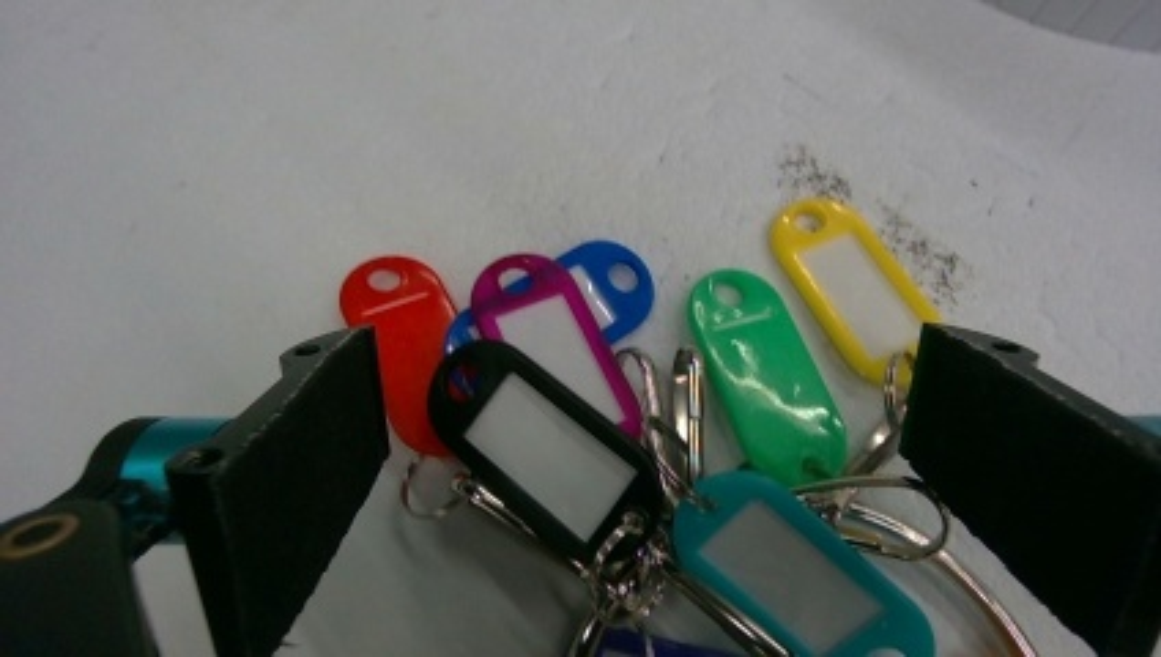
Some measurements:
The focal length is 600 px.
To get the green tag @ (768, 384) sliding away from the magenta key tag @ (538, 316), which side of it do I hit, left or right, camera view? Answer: left
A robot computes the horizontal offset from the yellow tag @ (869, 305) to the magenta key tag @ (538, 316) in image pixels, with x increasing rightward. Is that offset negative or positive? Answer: negative
